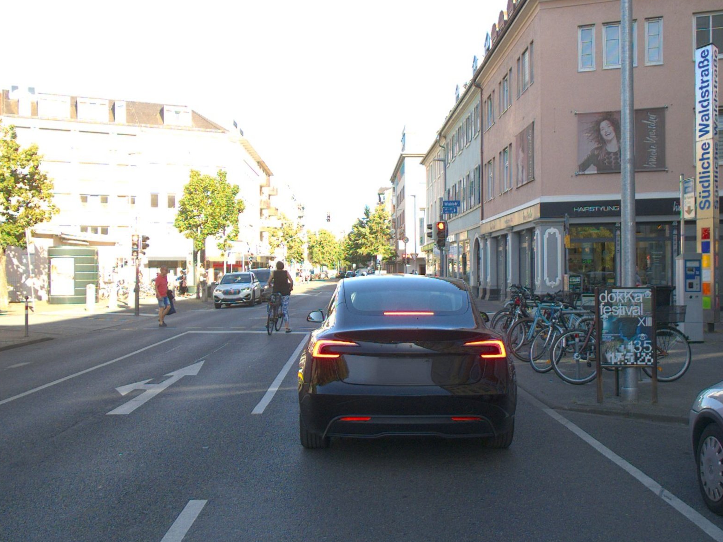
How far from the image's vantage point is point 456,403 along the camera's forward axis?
5.82 metres

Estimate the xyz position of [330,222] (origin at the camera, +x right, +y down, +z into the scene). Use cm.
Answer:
(-268, -401, 6508)

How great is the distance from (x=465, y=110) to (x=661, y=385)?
38.7 m

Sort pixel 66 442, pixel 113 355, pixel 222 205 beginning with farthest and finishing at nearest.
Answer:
1. pixel 222 205
2. pixel 113 355
3. pixel 66 442

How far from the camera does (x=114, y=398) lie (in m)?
9.15

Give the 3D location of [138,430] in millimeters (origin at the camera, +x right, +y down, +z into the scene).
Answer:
(-2155, 1471, 7328)

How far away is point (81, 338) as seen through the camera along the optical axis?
62.4 ft

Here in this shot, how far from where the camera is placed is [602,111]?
26.5 m

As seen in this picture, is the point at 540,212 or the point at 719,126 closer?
the point at 719,126

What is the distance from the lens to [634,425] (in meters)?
7.38

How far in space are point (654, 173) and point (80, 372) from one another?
2084 centimetres

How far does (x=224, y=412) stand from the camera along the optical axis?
8.19 meters

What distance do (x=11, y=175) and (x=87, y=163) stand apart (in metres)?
48.5

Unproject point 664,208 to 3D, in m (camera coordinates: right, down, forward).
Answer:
(10.50, -2.07, 25.74)

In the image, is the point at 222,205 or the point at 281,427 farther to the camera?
the point at 222,205

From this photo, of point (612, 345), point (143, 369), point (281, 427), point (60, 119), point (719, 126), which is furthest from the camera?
point (60, 119)

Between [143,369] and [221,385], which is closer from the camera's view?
[221,385]

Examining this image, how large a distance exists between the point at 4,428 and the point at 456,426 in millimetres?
4712

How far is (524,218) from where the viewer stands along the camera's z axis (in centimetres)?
2970

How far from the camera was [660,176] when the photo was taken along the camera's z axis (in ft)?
84.9

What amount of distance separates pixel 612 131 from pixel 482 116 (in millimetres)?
13557

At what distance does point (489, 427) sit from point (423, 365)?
27.4 inches

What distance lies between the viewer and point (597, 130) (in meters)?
26.6
